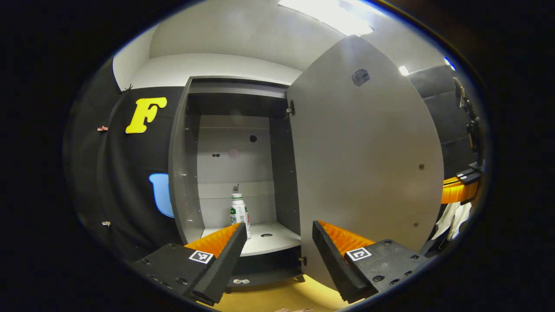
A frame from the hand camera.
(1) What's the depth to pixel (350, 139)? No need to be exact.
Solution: Roughly 23 cm
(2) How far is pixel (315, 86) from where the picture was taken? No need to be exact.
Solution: Roughly 31 cm
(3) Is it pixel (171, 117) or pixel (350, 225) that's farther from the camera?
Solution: Pixel (171, 117)
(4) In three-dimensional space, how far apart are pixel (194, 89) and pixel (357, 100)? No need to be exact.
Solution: Roughly 47 cm
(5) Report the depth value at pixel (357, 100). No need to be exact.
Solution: Roughly 21 cm
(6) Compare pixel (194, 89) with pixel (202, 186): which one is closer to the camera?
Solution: Pixel (194, 89)
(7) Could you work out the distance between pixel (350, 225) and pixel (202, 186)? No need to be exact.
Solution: Roughly 57 cm
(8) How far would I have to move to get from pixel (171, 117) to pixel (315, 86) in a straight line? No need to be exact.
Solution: Roughly 85 cm
